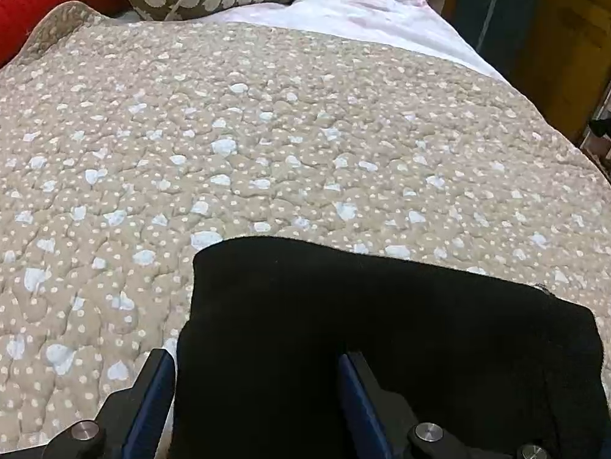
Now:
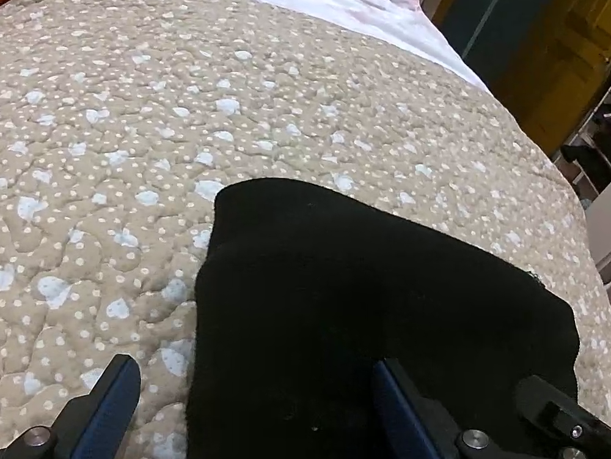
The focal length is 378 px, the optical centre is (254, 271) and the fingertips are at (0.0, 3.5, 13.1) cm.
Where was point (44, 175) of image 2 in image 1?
[48, 243]
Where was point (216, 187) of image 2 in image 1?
[210, 238]
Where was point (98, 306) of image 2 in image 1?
[100, 369]
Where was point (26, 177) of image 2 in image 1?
[32, 248]
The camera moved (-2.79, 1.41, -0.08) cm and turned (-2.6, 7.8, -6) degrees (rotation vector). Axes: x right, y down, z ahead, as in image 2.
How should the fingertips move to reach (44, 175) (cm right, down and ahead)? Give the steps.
Match in image 1: (48, 243)
Lens distortion: large, but it mostly cancels out here
Without the rotation = (48, 243) rotated by (2.6, -7.8, 6) degrees = (-20, 196)
Disparity in x = -20 - 44 = -64 px
Pixels from centre = -20 - 254 = -274 px
Depth = (focal length × move right - pixels from centre × move ahead) / disparity = (378 × (-2.79) - (-274) × (-0.08)) / (-64) = (-1054.62 - 21.92) / (-64) = -1076.54 / (-64) = 16.8 cm
Right of the camera ≈ -10.8 cm
Down from the camera ≈ -4.9 cm
From the fingertips = (right, down, depth) - fingertips = (-10.8, -4.9, 16.8) - (0.0, 3.5, 13.1) = (-10.8, -8.4, 3.7) cm
Would closing now pinch that exact spot? no
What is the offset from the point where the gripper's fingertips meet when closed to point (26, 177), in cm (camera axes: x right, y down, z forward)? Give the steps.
Match in image 1: (32, 248)
Lens distortion: large, but it mostly cancels out here
Without the rotation = (32, 248) rotated by (2.6, -7.8, 6) degrees = (-40, 199)
Disparity in x = -40 - 26 = -66 px
Pixels from centre = -40 - 254 = -294 px
Depth = (focal length × move right - pixels from centre × move ahead) / disparity = (378 × (-2.79) - (-294) × (-0.08)) / (-66) = (-1054.62 - 23.52) / (-66) = -1078.14 / (-66) = 16.3 cm
Right of the camera ≈ -11.6 cm
Down from the camera ≈ -4.7 cm
From the fingertips = (right, down, depth) - fingertips = (-11.6, -4.7, 16.3) - (0.0, 3.5, 13.1) = (-11.6, -8.2, 3.2) cm
Would closing now pinch that exact spot? no
